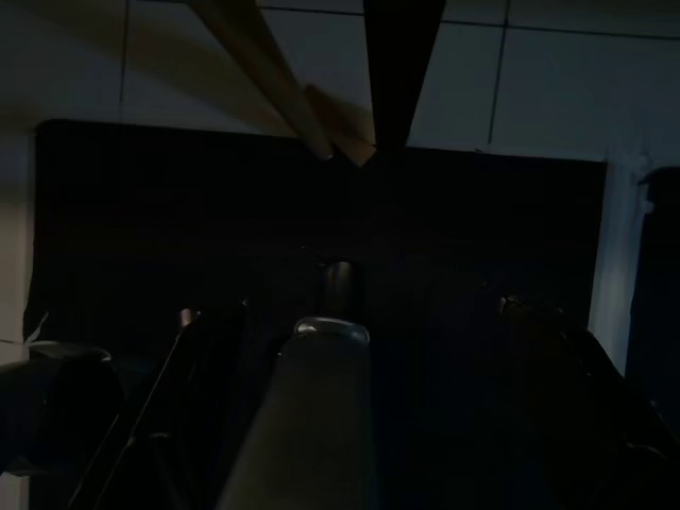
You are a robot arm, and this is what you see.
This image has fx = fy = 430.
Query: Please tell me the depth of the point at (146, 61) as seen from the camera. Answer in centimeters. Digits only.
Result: 68.8
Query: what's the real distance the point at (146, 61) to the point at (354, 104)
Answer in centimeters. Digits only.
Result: 34.8
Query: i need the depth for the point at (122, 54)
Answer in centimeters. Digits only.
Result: 69.2
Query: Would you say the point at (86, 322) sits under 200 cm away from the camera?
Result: Yep
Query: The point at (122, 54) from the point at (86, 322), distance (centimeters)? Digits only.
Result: 43.9
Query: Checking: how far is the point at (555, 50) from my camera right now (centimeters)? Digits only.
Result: 62.7
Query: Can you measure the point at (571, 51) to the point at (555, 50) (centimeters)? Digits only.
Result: 2.2
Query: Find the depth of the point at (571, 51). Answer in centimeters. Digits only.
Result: 62.4
